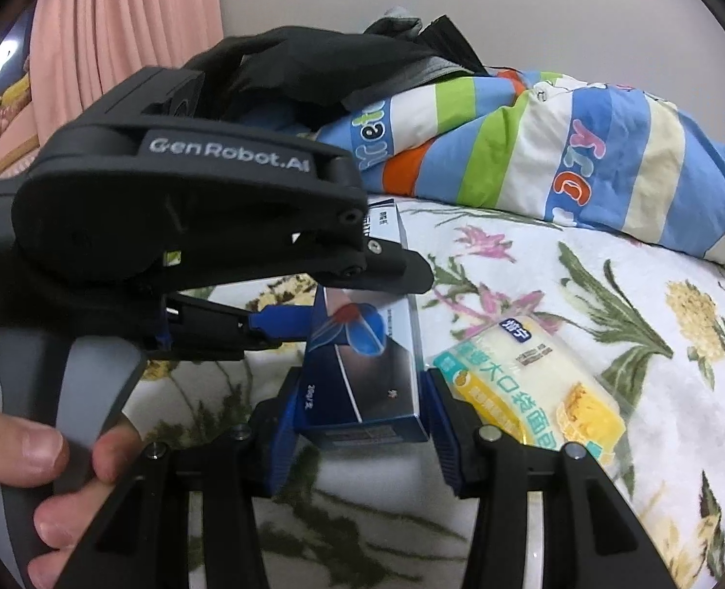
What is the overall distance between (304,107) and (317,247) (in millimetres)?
348

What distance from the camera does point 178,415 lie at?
152 millimetres

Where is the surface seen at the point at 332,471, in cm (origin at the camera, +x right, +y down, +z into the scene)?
(-1.4, 8.2, 12.2)

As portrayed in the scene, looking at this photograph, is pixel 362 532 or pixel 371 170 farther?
pixel 371 170

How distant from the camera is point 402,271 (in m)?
0.11

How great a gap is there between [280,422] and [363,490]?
0.06 meters

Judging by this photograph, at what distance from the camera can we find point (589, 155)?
0.22 m

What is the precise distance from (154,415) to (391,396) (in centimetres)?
16.8

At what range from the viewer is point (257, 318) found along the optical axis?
0.13 metres

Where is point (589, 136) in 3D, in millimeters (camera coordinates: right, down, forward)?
(236, -167, 211)

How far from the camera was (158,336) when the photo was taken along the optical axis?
7.8 centimetres

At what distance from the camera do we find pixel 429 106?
29.5 cm

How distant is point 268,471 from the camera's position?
0.212ft

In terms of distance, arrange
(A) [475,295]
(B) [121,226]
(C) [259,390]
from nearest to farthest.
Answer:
(B) [121,226]
(C) [259,390]
(A) [475,295]

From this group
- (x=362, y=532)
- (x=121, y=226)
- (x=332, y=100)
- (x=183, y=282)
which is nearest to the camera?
(x=121, y=226)

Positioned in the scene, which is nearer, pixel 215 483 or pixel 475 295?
pixel 215 483

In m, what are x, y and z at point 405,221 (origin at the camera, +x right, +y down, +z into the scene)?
(0.046, -0.079, 0.314)

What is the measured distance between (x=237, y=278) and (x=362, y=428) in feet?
0.19

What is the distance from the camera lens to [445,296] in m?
0.20

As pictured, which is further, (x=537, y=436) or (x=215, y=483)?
(x=537, y=436)

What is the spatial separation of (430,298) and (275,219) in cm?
15.7

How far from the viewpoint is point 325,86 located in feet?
0.91

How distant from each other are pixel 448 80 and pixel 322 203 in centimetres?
36.2
